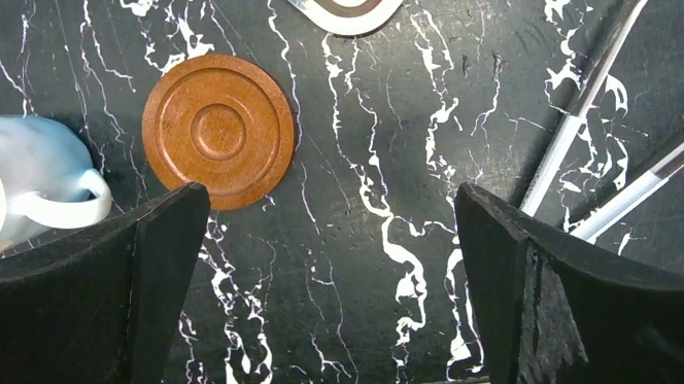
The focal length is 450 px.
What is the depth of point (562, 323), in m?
0.076
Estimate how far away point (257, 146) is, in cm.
31.2
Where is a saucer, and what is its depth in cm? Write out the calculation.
Location: (217, 132)
Edges: (149, 98), (289, 161)
Apparent size = sqrt((289 - 149)**2 + (161 - 98)**2) = 154 px
Real size ~ 10.8 cm
Depth = focal length * real size / apparent size = 450 * 10.8 / 154 = 31.6 cm
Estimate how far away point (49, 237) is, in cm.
34.5
